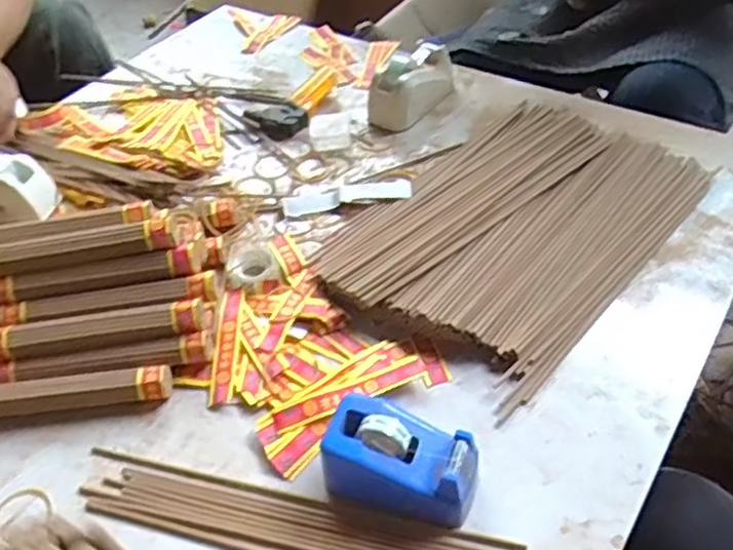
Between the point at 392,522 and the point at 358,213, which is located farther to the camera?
the point at 358,213

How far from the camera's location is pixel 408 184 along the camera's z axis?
0.692 m

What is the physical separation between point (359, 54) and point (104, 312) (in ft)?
1.681

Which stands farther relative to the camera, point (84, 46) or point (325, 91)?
point (84, 46)

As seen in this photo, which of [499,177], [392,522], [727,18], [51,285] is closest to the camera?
[392,522]

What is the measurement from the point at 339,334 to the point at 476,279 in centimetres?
12.2

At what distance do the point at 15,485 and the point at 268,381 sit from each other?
7.64 inches

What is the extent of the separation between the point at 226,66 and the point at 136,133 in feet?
0.627

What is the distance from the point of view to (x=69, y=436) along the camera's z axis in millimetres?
522

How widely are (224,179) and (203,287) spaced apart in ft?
0.696

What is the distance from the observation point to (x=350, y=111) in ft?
2.640

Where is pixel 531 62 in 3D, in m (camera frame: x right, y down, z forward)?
(0.214, -0.276, 0.897)

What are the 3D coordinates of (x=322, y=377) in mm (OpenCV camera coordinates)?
(-34, 80, 539)

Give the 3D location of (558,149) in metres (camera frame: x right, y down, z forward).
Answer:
(0.188, -0.123, 0.676)

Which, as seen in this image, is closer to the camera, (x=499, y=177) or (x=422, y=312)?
(x=422, y=312)

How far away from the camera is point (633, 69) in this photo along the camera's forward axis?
828mm

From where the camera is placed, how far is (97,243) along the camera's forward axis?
569 mm

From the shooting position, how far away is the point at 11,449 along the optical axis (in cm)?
52.0

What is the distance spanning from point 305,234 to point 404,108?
196 millimetres

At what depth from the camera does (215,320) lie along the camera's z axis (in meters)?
0.583

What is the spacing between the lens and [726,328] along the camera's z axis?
1046 mm

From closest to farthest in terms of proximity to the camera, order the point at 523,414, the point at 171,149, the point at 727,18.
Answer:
1. the point at 523,414
2. the point at 171,149
3. the point at 727,18

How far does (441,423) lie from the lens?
20.11 inches
